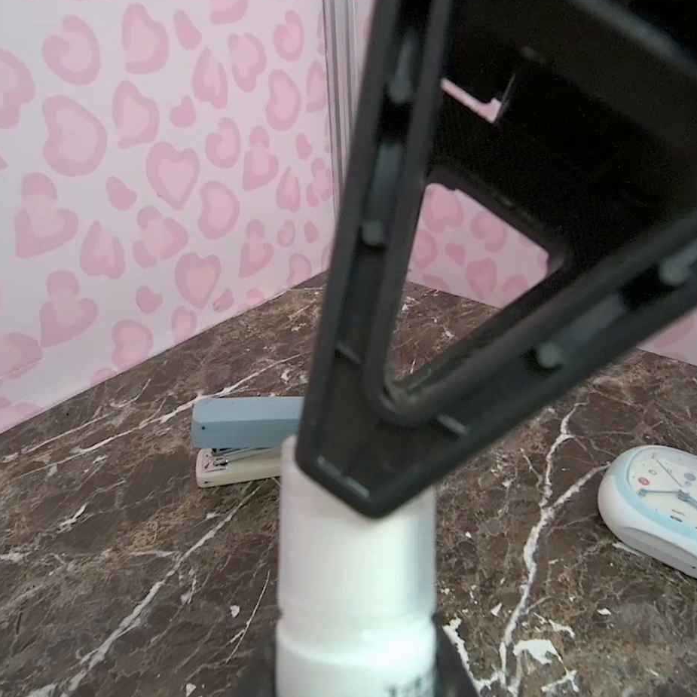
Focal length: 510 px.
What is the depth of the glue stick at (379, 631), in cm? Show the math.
Physical span ≈ 2.3 cm
Edges: (276, 630), (435, 632)
Span in pixels = √((435 − 276)² + (632 − 630)²) = 159 px
Depth = focal length × physical span ÷ span in pixels = 510 × 2.3 ÷ 159 = 7.4 cm
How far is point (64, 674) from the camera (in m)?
0.321
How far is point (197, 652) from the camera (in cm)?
32.8
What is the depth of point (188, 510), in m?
0.427
